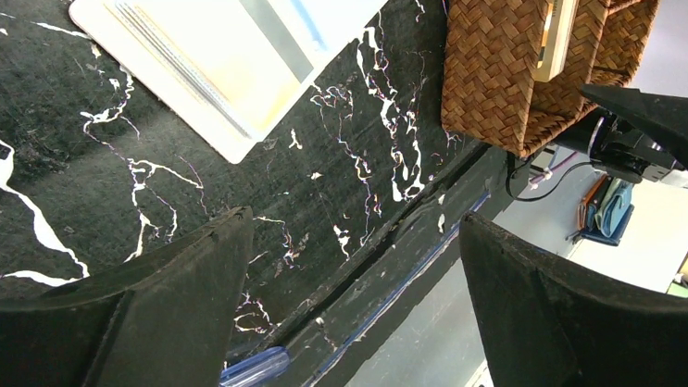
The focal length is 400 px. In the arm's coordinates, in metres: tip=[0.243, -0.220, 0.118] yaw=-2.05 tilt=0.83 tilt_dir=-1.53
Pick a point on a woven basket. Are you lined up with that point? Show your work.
Woven basket: pixel (510, 111)
Spot straight below the gripper: (226, 136)
Error right in the image ≈ 0.189 m
Error up in the image ≈ -0.015 m, after correcting for the viewing angle (in raw pixels, the point is above the landing spot)
Image right, in the arm's axes = (cos(yaw), sin(yaw)) = (cos(-2.05), sin(-2.05)) = (-0.461, -0.887)
Image up, in the arm's axes = (-sin(yaw), cos(yaw)) = (0.887, -0.461)
Move = error right × image right + error up × image up = 0.189 × (-0.461, -0.887) + (-0.015) × (0.887, -0.461) = (-0.100, -0.161) m
Goal = tip + move = (0.243, -0.220) + (-0.100, -0.161) = (0.143, -0.381) m
Length of the move = √((-0.100)² + (-0.161)²) = 0.190 m
Lined up (within 0.02 m)? 0.190 ≥ 0.02, so no
